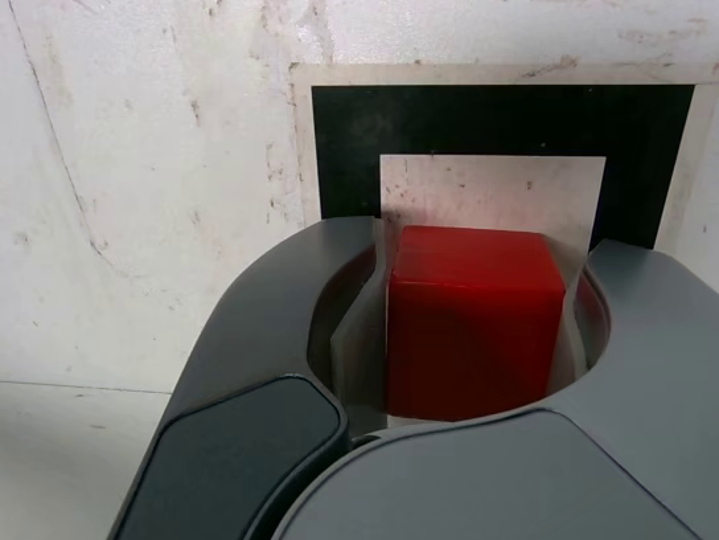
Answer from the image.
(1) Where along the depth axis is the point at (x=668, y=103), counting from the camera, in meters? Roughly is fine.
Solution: roughly 0.13 m
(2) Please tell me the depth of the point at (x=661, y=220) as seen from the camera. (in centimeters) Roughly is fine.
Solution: roughly 14 cm
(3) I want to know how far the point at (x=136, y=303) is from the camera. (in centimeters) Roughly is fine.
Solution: roughly 18 cm
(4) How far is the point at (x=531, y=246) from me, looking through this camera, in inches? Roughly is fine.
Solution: roughly 5 in
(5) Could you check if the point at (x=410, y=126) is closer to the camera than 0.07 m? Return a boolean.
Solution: false
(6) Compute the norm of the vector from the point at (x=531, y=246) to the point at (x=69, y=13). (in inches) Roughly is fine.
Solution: roughly 5 in
